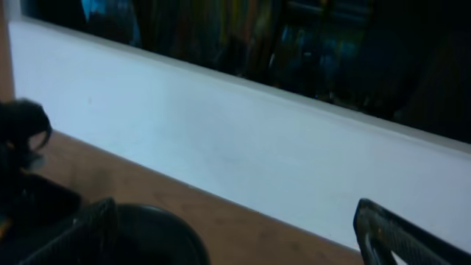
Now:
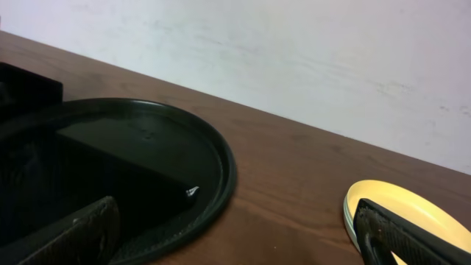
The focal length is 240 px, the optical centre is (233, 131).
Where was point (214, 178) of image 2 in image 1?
out of view
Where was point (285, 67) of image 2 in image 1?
[257, 173]
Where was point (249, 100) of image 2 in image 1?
[228, 194]
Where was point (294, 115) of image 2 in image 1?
[264, 210]
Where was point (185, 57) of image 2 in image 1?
[178, 156]
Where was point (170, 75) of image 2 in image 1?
[165, 167]
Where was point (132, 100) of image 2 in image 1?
[134, 205]
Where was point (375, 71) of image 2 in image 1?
[325, 184]
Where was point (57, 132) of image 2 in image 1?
hidden
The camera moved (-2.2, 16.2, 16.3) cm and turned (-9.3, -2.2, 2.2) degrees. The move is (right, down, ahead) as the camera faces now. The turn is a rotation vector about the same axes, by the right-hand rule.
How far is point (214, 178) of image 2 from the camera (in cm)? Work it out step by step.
Match in image 1: out of view, so can't triangulate
Estimated depth ≈ 36.0 cm
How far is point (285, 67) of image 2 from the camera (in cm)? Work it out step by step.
Match in image 1: (257, 173)
Lens distortion: small
With the camera's turn undone = (257, 173) rotated by (9.3, 2.2, -2.2) degrees = (267, 133)
Shift in y = 133 − 67 = 66 px
Pixels from centre = 133 − 131 = 2 px
Depth = (focal length × move down − pixels from centre × move ahead) ÷ shift = (240 × 16.2 − 2 × 16.3) ÷ 66 = (3888 − 32.6) ÷ 66 = 3855.4 ÷ 66 = 58.4 cm
